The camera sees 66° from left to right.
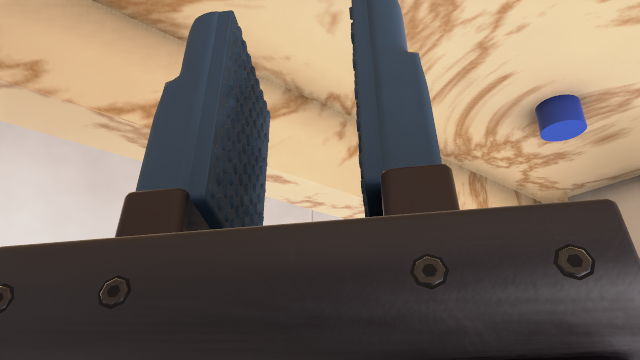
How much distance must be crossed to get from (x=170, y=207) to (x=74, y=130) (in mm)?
282

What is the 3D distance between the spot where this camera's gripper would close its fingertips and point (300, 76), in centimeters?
28.2

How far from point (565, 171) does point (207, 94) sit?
0.56m

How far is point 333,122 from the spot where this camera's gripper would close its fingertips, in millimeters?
316

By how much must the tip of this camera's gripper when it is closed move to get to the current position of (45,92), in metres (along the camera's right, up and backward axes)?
(-0.157, 0.021, -0.160)

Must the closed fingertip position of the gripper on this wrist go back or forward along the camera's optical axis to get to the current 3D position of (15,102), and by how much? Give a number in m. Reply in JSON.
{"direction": "forward", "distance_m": 0.167}

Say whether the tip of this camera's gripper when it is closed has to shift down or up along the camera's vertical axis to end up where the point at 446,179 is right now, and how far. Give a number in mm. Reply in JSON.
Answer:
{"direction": "down", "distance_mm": 30}

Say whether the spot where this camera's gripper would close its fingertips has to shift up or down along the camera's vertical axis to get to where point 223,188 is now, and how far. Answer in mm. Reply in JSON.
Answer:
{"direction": "down", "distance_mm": 32}

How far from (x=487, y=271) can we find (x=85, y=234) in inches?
33.40

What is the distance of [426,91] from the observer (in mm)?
90

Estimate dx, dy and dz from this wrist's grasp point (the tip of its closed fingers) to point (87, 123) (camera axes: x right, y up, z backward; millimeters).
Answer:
(-146, 6, -189)

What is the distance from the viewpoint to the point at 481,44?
369 millimetres

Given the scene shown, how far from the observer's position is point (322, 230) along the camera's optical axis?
0.226ft

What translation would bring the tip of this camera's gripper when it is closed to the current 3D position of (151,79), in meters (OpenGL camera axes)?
(-0.112, 0.038, -0.209)

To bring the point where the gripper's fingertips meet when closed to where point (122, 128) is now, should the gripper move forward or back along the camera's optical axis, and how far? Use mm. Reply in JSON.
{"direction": "forward", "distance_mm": 195}

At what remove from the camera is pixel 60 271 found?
0.07m

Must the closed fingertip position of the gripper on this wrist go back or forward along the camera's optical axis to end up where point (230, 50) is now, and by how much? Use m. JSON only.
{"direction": "back", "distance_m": 0.019}

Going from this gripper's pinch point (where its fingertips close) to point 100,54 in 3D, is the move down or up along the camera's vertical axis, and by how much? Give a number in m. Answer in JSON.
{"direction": "up", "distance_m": 0.051}

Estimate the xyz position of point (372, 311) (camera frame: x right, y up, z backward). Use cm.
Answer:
(0.7, -1.6, -6.1)

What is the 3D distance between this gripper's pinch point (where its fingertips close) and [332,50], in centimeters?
25.7
